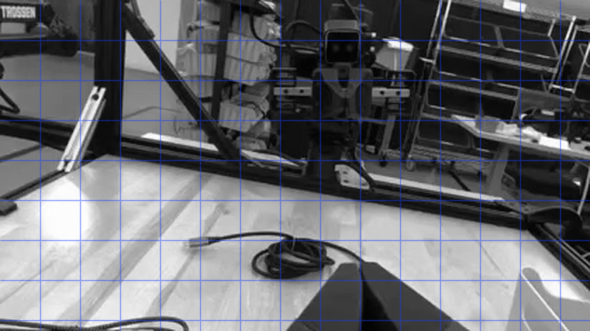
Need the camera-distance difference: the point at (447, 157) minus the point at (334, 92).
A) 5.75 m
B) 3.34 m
B

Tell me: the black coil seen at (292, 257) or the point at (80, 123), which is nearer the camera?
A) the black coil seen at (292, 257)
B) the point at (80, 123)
A

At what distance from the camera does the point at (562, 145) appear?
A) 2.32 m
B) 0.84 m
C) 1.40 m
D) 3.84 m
A

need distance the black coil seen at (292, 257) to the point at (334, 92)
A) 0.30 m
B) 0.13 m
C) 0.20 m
C

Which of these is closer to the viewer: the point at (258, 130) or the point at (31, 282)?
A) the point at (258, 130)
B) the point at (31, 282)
B

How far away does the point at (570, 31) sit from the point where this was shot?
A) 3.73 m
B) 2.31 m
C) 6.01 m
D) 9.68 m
A

